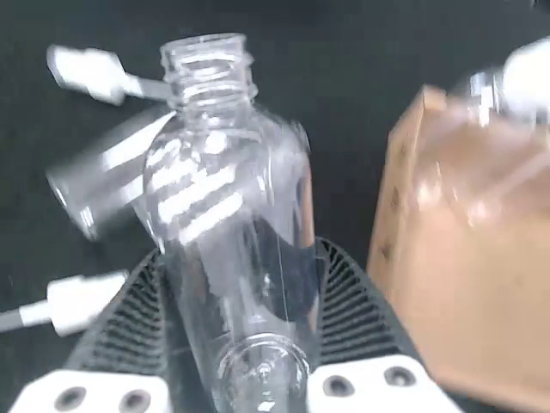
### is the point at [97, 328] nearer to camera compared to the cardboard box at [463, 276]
yes

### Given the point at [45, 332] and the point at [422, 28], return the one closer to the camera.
The nearer one is the point at [45, 332].

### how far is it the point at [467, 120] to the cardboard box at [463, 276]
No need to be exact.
That's roughly 101 millimetres.

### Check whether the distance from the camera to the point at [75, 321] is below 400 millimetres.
yes

